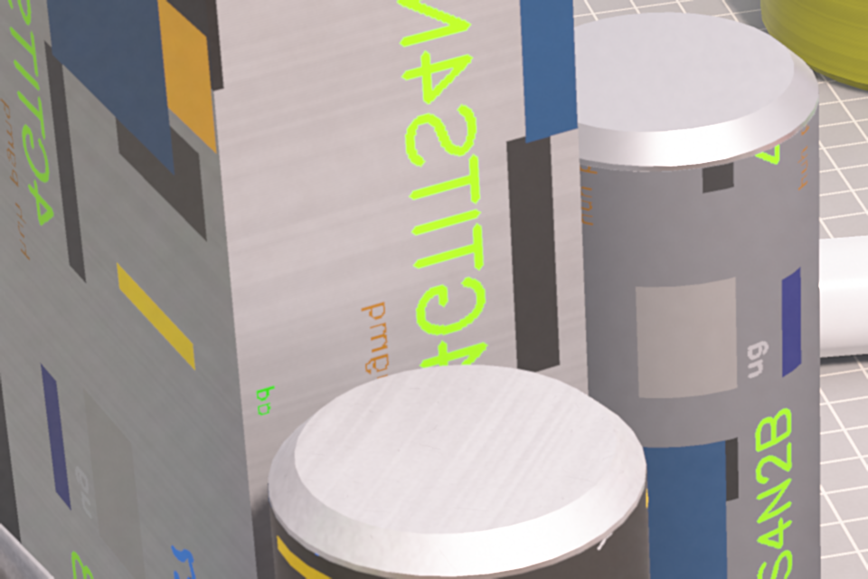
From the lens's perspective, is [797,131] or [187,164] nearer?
[187,164]

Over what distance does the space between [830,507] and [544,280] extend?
0.202m

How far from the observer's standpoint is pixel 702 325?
2.072 feet

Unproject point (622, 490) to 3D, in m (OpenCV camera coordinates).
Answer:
(0.026, 0.028, 0.530)

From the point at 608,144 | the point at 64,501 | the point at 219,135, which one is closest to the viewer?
the point at 219,135

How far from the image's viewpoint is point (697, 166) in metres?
0.617

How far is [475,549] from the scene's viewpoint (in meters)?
0.518

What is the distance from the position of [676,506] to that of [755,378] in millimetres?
26

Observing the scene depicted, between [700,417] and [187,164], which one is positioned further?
[700,417]

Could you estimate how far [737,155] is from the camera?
0.619 m

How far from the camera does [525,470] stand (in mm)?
531

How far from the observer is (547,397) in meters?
0.548

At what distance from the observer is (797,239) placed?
2.086ft

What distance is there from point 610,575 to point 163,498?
0.349 ft

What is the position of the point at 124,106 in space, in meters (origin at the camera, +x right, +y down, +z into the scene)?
(-0.046, -0.027, 0.576)

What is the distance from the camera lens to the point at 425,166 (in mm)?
560

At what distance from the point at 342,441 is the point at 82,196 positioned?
8.7cm

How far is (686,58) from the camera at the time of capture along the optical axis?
25.25 inches

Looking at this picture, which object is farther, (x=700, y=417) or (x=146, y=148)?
(x=700, y=417)

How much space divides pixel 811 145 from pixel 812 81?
0.012 m

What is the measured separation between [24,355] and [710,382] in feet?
0.388

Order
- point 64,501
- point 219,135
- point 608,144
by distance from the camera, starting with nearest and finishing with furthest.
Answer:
point 219,135
point 608,144
point 64,501

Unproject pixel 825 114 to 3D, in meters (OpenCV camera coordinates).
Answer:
(0.093, -0.042, 0.916)
